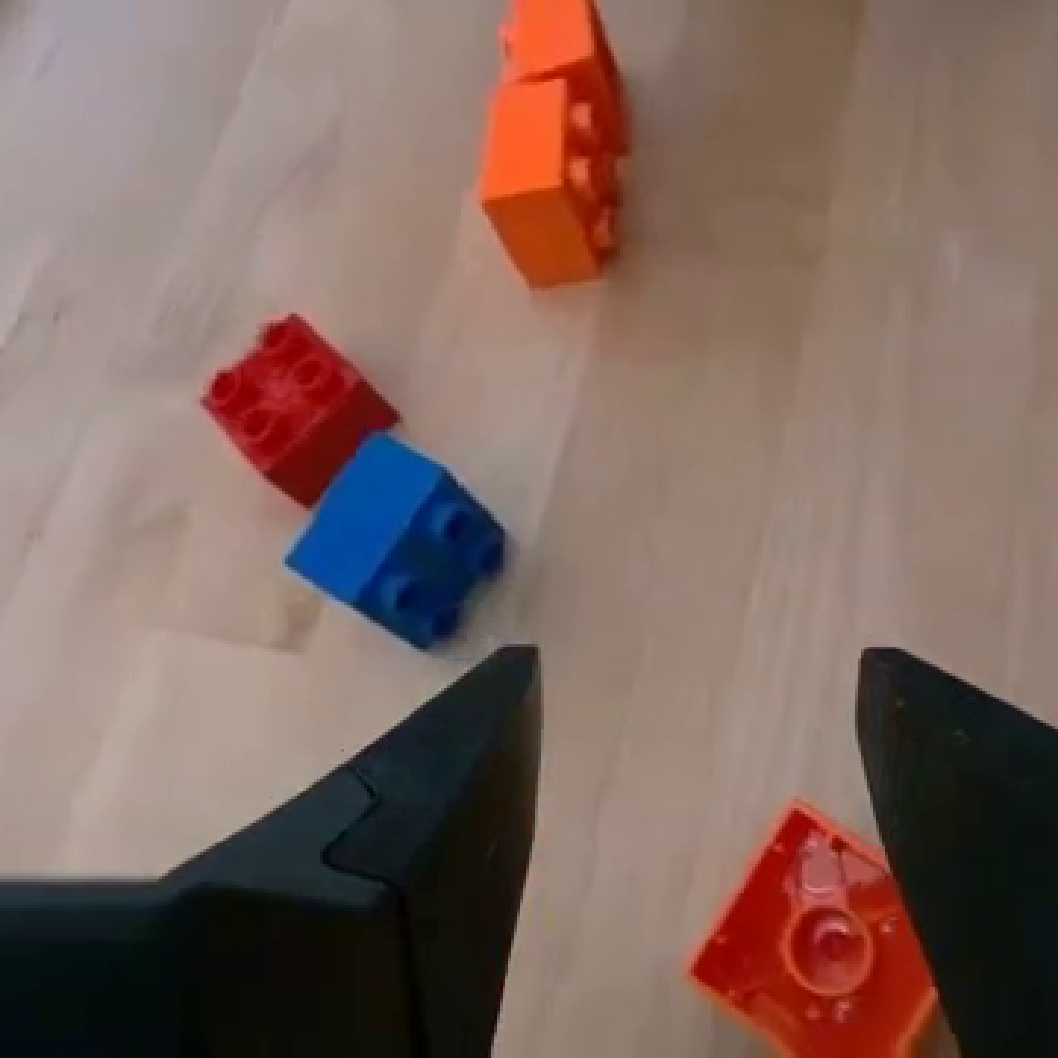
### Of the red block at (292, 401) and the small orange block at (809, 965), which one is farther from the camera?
Looks like the red block.

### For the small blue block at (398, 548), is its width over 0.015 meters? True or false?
true

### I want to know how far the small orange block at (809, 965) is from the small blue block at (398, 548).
approx 0.099 meters

